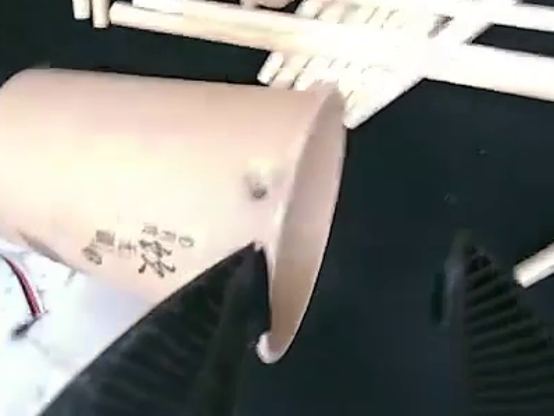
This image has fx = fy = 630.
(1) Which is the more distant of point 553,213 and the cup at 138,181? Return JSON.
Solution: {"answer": "point 553,213"}
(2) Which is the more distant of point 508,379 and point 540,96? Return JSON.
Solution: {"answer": "point 540,96"}
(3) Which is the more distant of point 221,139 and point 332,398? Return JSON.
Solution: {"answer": "point 332,398"}
